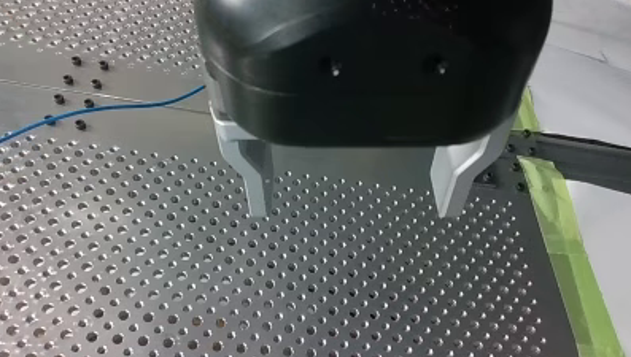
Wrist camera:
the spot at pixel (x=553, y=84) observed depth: 71.6 cm.
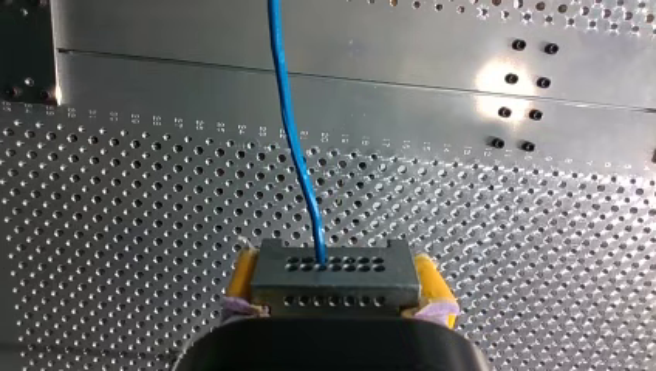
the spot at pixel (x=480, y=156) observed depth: 45.5 cm.
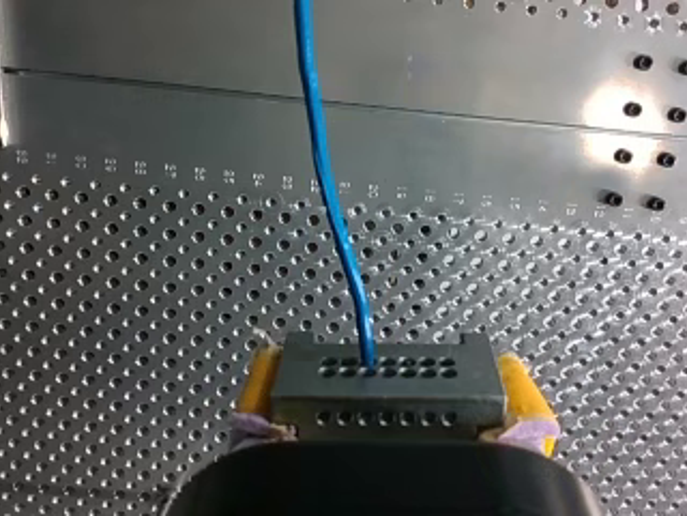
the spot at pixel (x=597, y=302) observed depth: 46.4 cm.
